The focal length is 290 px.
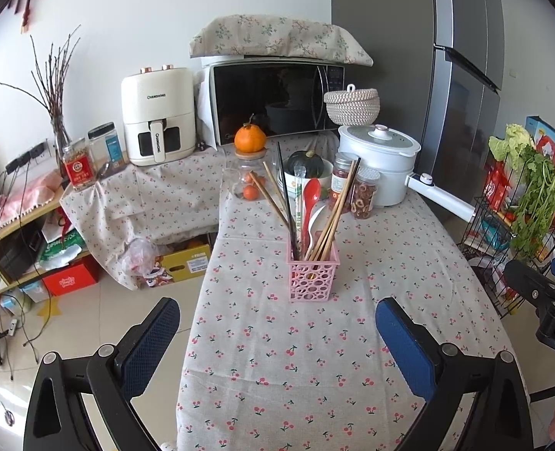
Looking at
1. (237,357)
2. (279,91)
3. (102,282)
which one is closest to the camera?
(237,357)

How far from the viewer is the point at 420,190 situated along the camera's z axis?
52.9cm

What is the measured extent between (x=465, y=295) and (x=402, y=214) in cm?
29.1

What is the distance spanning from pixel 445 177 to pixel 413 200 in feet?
1.00

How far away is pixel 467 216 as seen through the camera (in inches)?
17.26

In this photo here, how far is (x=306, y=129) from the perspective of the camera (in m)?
0.76

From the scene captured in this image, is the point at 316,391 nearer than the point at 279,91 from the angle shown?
Yes

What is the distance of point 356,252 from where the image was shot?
48.5cm

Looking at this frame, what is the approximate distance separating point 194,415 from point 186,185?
63.4 cm

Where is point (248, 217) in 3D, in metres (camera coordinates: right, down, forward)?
(-0.071, -0.019, 0.576)

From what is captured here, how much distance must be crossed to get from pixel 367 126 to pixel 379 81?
0.31 meters

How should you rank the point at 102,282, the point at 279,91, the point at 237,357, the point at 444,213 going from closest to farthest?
the point at 237,357
the point at 279,91
the point at 102,282
the point at 444,213

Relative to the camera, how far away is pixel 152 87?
50.7 cm

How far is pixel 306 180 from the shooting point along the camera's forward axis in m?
0.58

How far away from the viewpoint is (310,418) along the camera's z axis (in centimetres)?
23.1

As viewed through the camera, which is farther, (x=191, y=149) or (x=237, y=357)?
(x=191, y=149)

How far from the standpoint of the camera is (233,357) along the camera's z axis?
1.008ft

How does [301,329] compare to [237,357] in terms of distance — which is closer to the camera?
[237,357]

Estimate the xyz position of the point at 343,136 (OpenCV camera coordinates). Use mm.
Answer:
(170, -233, 569)

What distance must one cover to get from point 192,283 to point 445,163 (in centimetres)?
104.8

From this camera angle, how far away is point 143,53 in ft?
1.95

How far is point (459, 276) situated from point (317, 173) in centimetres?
44.3

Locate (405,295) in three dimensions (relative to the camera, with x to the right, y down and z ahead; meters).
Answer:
(0.244, 0.132, 0.388)
